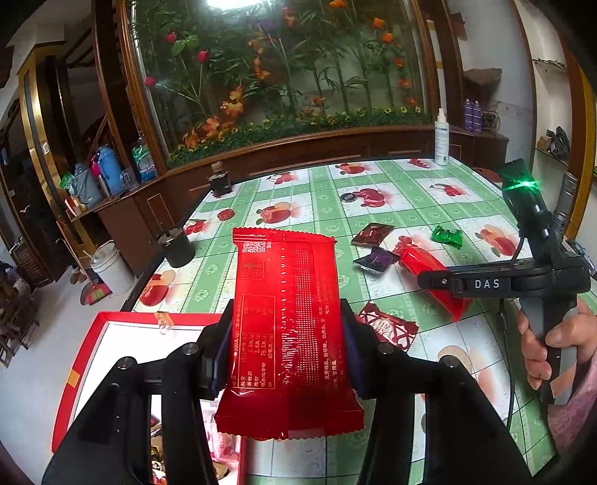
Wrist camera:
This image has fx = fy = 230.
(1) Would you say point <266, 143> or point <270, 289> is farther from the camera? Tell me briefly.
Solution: Of point <266, 143> and point <270, 289>, the one with the larger depth is point <266, 143>.
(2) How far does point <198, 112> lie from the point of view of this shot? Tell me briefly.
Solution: Point <198, 112> appears at a camera distance of 115.2cm.
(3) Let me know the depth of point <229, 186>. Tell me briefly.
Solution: The depth of point <229, 186> is 63.8cm.
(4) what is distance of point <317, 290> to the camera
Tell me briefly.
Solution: Looking through the camera, point <317, 290> is about 10.8cm away.
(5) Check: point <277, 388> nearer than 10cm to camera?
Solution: yes
